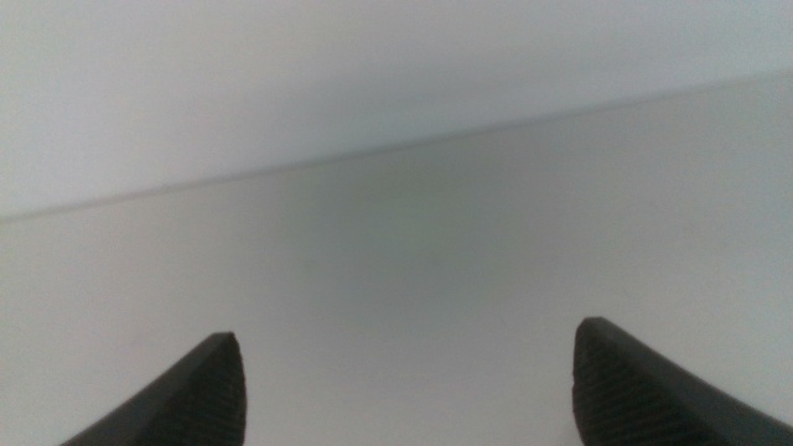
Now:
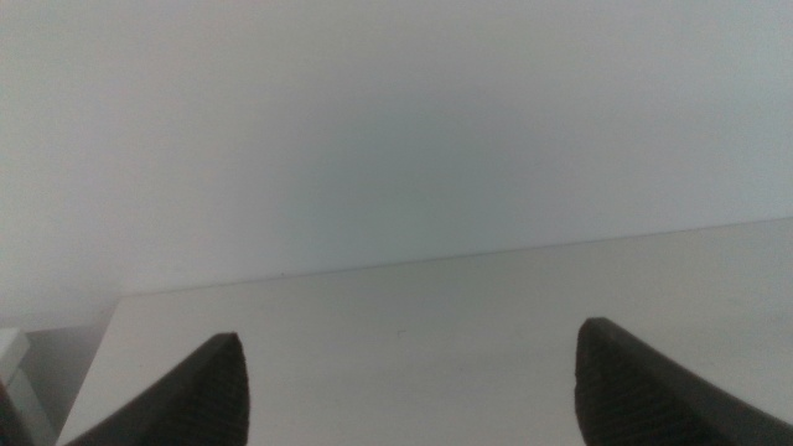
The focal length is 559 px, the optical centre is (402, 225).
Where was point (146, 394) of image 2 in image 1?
on the gripper
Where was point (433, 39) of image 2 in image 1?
out of view
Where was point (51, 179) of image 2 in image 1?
out of view
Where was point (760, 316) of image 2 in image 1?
[687, 237]
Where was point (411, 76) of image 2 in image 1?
out of view
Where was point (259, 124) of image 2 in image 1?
[103, 31]
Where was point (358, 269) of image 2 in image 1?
[263, 186]
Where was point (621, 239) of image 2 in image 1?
[556, 135]
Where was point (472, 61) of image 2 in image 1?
out of view
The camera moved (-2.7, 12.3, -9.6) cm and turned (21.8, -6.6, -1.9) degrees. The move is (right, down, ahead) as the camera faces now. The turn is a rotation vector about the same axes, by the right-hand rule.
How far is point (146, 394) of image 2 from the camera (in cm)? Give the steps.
Same point in image 1: it moves with the camera, so can't triangulate
Depth: about 9.0 cm
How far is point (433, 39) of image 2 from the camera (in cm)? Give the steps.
Same point in image 1: out of view, so can't triangulate
Depth: about 55.2 cm
